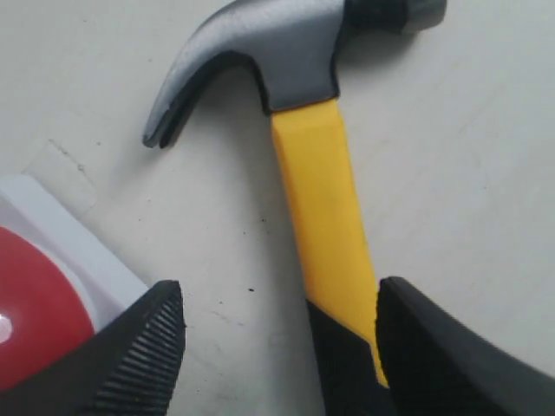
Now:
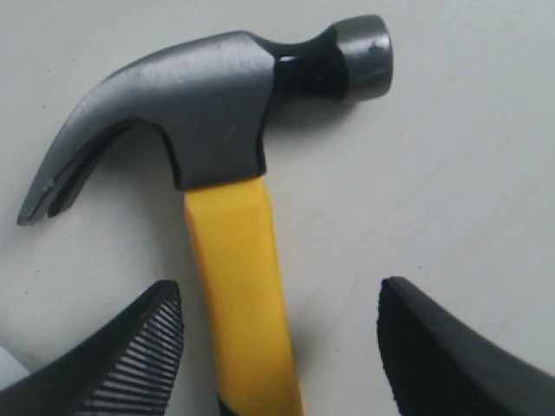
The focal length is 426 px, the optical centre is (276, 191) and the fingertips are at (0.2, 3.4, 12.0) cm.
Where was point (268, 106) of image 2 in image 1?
[340, 33]
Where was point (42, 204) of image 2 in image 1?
[160, 126]
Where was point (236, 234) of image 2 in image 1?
[316, 149]
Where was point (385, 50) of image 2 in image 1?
out of view
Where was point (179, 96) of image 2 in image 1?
[266, 29]
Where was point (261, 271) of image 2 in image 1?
[340, 183]
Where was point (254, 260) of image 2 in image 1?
[333, 172]
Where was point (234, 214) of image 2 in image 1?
[314, 131]
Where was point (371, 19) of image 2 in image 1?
out of view
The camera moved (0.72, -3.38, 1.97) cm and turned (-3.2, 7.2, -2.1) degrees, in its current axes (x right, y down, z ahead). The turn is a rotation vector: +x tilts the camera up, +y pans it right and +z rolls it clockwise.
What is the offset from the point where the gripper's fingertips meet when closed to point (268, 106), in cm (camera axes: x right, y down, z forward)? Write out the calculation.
Same point in image 1: (340, 33)
Lens distortion: small
Without the rotation = (340, 33) rotated by (3.2, -7.2, 2.1) degrees = (293, 9)
Disparity in y = 9 − 106 = -97 px
Pixels from centre = 9 − 191 = -182 px
Depth = (focal length × move down − pixels from centre × move ahead) / disparity = (426 × (-3.38) − (-182) × 1.97) / (-97) = (-1439.88 − (-358.54)) / (-97) = -1081.34 / (-97) = 11.1 cm
Right of the camera = (x − centre x) × depth / focal length = (268 − 276) × 11.1 / 426 = -0.2 cm
Down from the camera = (y − centre y) × depth / focal length = (106 − 191) × 11.1 / 426 = -2.2 cm
Offset = (right, down, depth) − fingertips = (-0.2, -2.2, 11.1) − (0.2, 3.4, 12.0) = (-0.4, -5.6, -0.9) cm
Would closing now pinch that exact spot? no
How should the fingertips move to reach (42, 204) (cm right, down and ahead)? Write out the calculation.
Same point in image 1: (160, 126)
Lens distortion: small
Without the rotation = (160, 126) rotated by (3.2, -7.2, 2.1) degrees = (102, 93)
Disparity in y = 93 − 204 = -111 px
Pixels from centre = 93 − 191 = -98 px
Depth = (focal length × move down − pixels from centre × move ahead) / disparity = (426 × (-3.38) − (-98) × 1.97) / (-111) = (-1439.88 − (-193.06)) / (-111) = -1246.82 / (-111) = 11.2 cm
Right of the camera = (x − centre x) × depth / focal length = (42 − 276) × 11.2 / 426 = -6.2 cm
Down from the camera = (y − centre y) × depth / focal length = (204 − 191) × 11.2 / 426 = 0.3 cm
Offset = (right, down, depth) − fingertips = (-6.2, 0.3, 11.2) − (0.2, 3.4, 12.0) = (-6.4, -3.1, -0.8) cm
Would closing now pinch that exact spot? no
